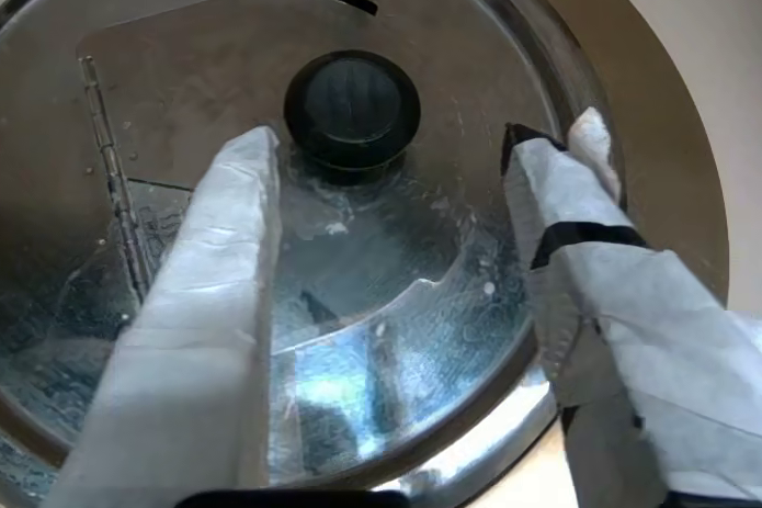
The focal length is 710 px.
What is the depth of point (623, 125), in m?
0.24
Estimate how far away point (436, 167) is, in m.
0.24
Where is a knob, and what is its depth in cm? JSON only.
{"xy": [351, 109], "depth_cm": 22.6}
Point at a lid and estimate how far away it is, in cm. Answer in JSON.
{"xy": [12, 223], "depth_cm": 22.7}
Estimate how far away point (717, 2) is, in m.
0.28
